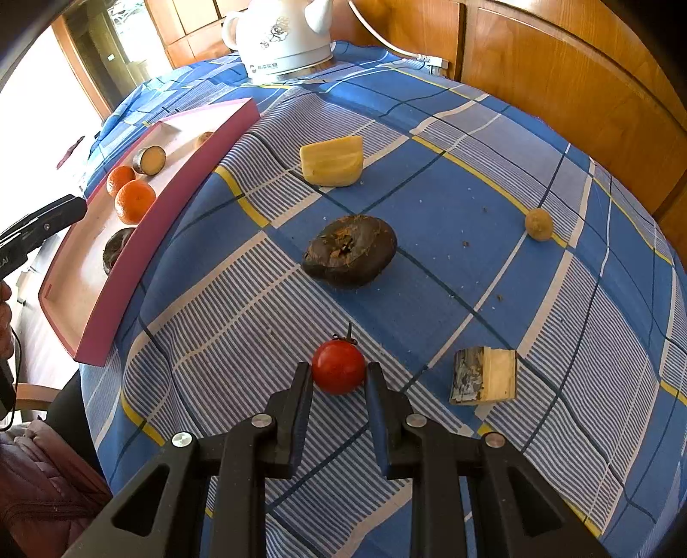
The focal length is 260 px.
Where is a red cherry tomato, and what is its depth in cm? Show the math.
Position in the image: (338, 372)
Opposite edges: (328, 341), (348, 393)
Size in the image = √((348 − 328)² + (393 − 341)²) = 56 px
Physical size ≈ 2.6 cm
Distance = focal length × physical size ÷ size in the image = 260 × 2.6 ÷ 56 = 12.1 cm
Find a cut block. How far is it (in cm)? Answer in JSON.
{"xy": [483, 381], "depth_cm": 9.6}
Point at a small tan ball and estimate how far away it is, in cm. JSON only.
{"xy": [538, 223], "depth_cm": 14.3}
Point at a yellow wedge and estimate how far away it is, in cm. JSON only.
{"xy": [332, 161], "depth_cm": 16.3}
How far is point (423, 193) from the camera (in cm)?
17.6
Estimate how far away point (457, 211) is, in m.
0.167
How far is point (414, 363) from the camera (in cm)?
13.1
